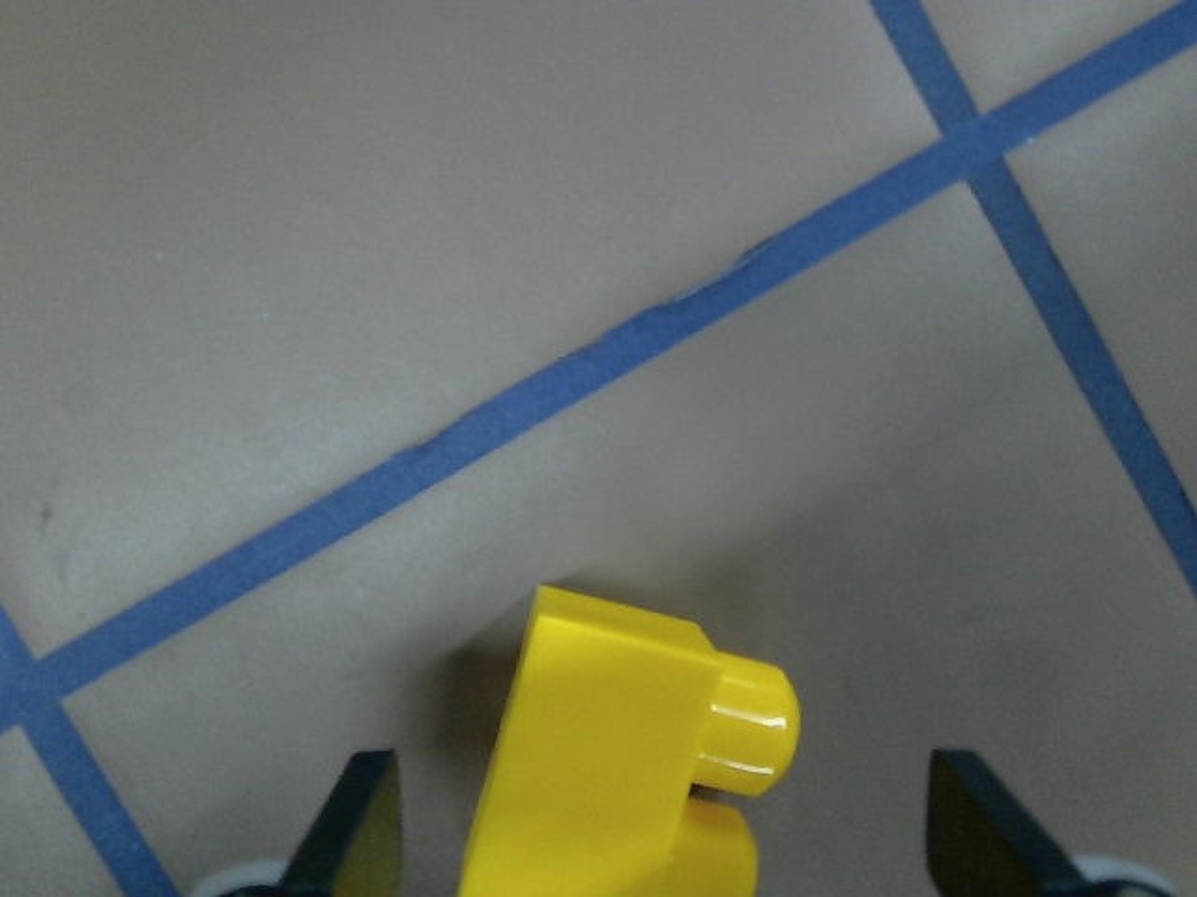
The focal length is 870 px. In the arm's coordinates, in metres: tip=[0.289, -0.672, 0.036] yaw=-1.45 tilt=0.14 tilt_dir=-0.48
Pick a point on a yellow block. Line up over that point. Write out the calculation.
Yellow block: at (627, 767)
Where the gripper would land: (666, 753)
Gap right in the image ≈ -0.007 m
Gap up in the image ≈ -0.002 m
Image right, in the arm's axes = (cos(yaw), sin(yaw)) = (cos(-1.45), sin(-1.45)) = (0.121, -0.993)
Image up, in the arm's axes = (-sin(yaw), cos(yaw)) = (0.993, 0.121)
Move = gap right × image right + gap up × image up = -0.007 × (0.121, -0.993) + (-0.002) × (0.993, 0.121) = (-0.003, 0.007) m
New position = tip + move = (0.289, -0.672) + (-0.003, 0.007) = (0.286, -0.665) m
Length of the move = √((-0.003)² + 0.007²) = 0.008 m
Already lined up (within 0.02 m)? 0.008 < 0.02, so yes
